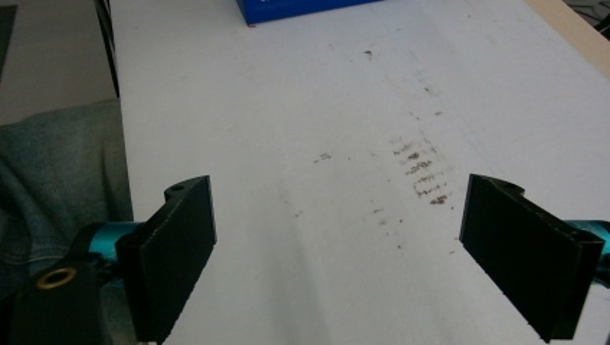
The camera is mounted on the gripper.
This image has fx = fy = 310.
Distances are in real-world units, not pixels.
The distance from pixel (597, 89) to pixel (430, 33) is 18.8 cm.
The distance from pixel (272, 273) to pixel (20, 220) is 29.4 cm.
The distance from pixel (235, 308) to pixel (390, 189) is 15.4 cm.
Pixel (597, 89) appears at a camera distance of 33.9 cm.
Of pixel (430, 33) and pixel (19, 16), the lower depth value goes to pixel (430, 33).
